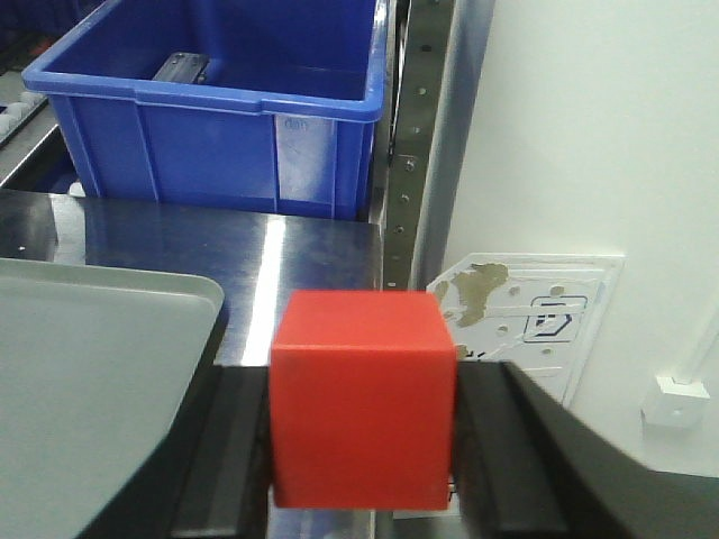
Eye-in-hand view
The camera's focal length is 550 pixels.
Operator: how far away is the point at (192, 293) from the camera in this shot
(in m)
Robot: 0.476 m, roughly.
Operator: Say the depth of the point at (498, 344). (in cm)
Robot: Roughly 94.6 cm.
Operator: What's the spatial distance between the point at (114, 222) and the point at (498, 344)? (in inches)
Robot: Straight line: 25.3 in.
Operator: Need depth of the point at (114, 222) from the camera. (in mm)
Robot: The depth is 573 mm.
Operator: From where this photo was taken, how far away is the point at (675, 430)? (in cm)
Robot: Somewhere near 108.8 cm.
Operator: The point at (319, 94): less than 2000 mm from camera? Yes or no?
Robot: yes
